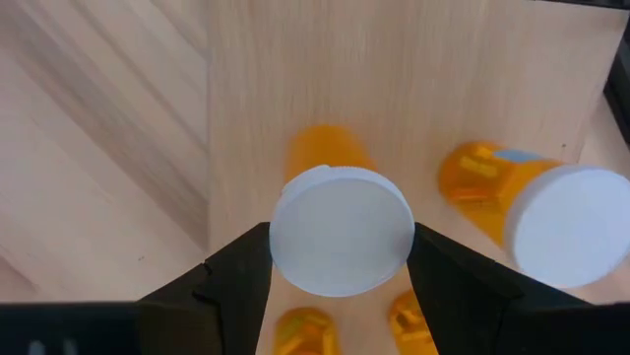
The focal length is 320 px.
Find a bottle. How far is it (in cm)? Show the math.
Position in the image: (340, 226)
Edge pixels: (278, 199), (413, 229)
Size in the image = sqrt((413 - 278)**2 + (229 - 199)**2) = 138 px
Physical size ~ 4.0 cm
Distance = focal length * physical size / size in the image = 320 * 4.0 / 138 = 9.3 cm
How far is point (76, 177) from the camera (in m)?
0.21
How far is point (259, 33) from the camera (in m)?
0.14
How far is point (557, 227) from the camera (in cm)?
10.7
